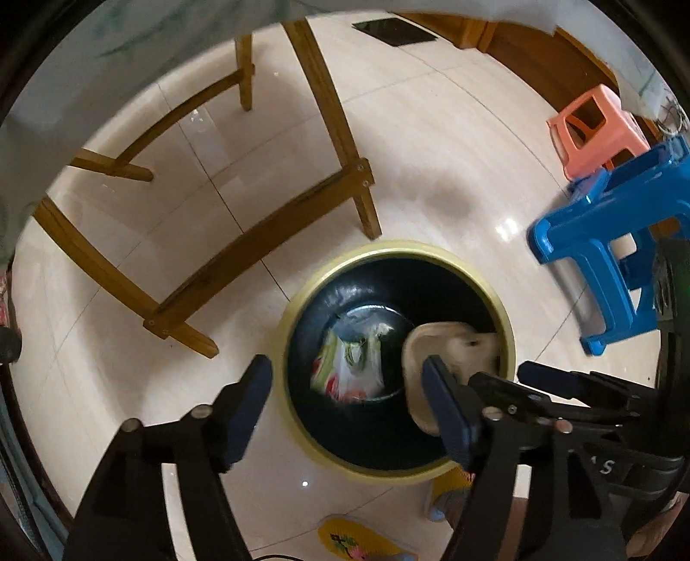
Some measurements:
**Question:** How far are the spot at column 140, row 196 and the spot at column 464, row 251 from each other, in cm?
**Answer:** 81.2

**Question:** Where in the image can you see a round bin?
**Answer:** column 401, row 248

